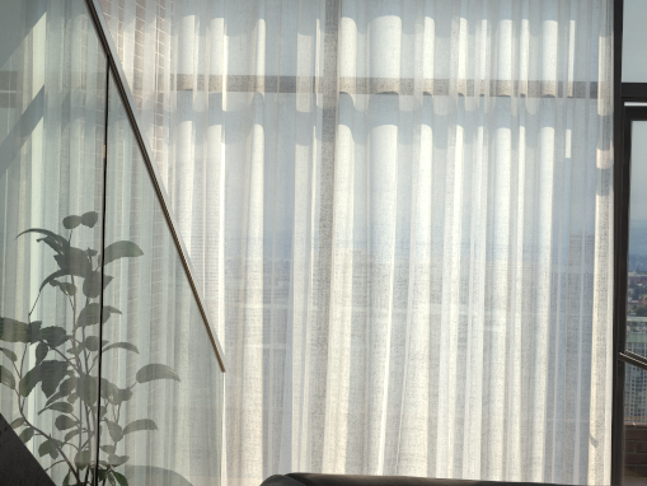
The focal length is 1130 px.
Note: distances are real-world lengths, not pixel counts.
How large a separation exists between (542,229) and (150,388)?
2.51 meters

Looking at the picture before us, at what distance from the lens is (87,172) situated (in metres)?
1.99

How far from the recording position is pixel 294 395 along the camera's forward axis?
4552mm

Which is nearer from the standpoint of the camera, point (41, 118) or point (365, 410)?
point (41, 118)

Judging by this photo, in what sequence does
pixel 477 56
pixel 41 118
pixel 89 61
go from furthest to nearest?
pixel 477 56 → pixel 89 61 → pixel 41 118

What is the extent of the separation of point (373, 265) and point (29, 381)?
292 cm

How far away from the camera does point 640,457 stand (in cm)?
486

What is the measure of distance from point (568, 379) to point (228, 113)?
1.72 meters

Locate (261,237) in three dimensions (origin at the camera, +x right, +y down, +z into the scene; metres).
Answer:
(-0.25, -0.02, 4.67)

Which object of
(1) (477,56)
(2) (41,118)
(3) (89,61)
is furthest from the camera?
(1) (477,56)

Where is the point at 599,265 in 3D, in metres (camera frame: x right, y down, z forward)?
(1.09, 0.09, 4.39)

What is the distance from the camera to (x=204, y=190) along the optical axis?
15.0 feet

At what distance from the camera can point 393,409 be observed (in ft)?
14.8

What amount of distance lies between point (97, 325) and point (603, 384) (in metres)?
2.80

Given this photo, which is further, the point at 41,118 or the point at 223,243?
the point at 223,243

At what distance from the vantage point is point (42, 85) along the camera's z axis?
1773 mm

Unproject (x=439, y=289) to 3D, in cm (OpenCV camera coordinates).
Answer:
(46, 18, 446)

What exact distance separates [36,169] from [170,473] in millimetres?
1071

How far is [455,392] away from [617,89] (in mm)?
1415

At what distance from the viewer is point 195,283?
275 centimetres

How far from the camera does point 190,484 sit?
2795 millimetres

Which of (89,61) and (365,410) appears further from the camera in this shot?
(365,410)

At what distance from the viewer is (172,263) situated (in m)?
2.56
